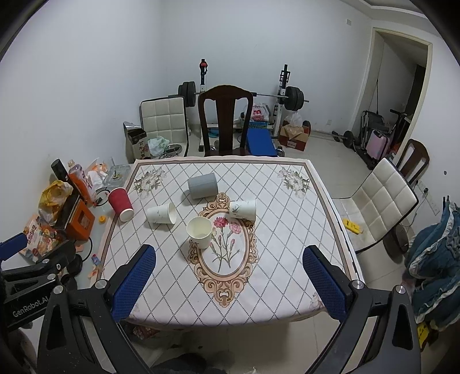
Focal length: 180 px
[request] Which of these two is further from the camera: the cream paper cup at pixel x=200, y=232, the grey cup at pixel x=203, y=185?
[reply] the grey cup
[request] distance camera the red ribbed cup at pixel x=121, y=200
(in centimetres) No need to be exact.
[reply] Around 56 centimetres.
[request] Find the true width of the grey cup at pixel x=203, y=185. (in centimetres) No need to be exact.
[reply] 10 centimetres or so.
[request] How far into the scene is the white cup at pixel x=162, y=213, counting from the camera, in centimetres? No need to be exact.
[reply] Depth: 54 centimetres.
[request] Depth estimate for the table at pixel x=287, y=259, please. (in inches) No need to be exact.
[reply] 20 inches.
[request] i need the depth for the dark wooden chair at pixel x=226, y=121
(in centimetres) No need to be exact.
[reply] That's 130 centimetres.
